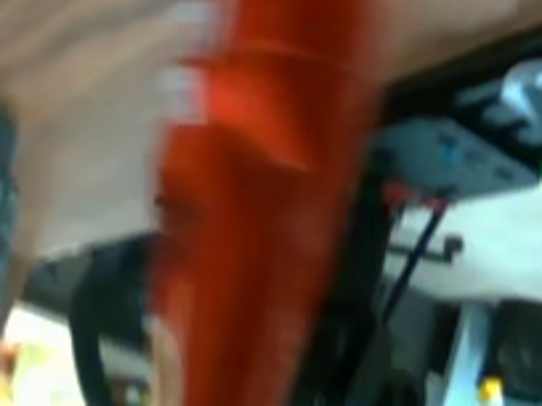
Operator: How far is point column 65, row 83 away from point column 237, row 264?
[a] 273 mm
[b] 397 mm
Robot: b
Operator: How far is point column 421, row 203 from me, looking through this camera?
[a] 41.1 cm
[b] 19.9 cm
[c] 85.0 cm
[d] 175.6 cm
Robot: a
